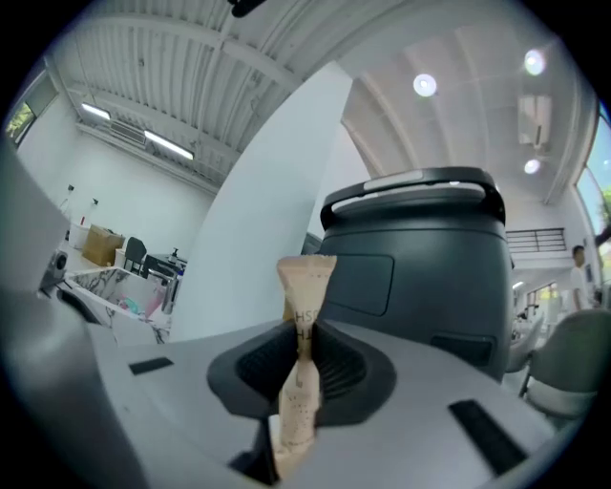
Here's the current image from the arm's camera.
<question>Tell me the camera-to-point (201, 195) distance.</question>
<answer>302.7 centimeters</answer>
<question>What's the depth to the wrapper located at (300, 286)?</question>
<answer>10.6 centimeters</answer>
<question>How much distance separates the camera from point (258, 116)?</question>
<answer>157.7 centimeters</answer>
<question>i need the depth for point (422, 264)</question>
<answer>22.6 centimeters</answer>
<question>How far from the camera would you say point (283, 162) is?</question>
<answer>37.0 centimeters</answer>
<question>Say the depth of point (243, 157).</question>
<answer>30.4 centimeters</answer>
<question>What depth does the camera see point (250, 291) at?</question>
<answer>29.9 centimeters</answer>
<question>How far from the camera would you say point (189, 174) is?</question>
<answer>271.5 centimeters</answer>
